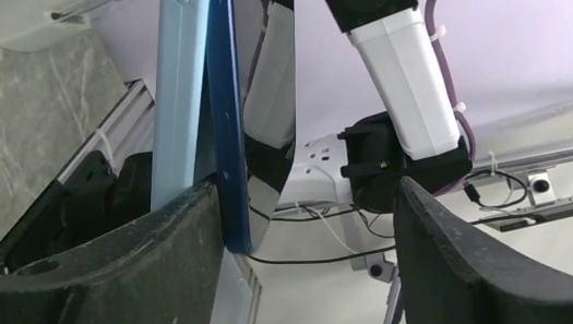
Compute the depth of the spot at [431, 300] in camera coordinates. In mm, please.
Roughly 91mm.

How far is the spot at [312, 316] away from the spot at [508, 237], in mm?
Roughly 540mm.

Going by depth from the camera, is the spot at [312, 316] the nearer one relative to the spot at [334, 227]?
No.

What is the depth value of the spot at [61, 203], in mm?
Roughly 570mm.

How far into the scene is the spot at [508, 237], counting from the camera, in mm?
Roughly 1157mm.

What's the depth of the spot at [157, 240] in this frame, in mm?
Roughly 94mm.

What's the z-distance of the spot at [356, 166] from the camera, in mm?
Roughly 474mm.

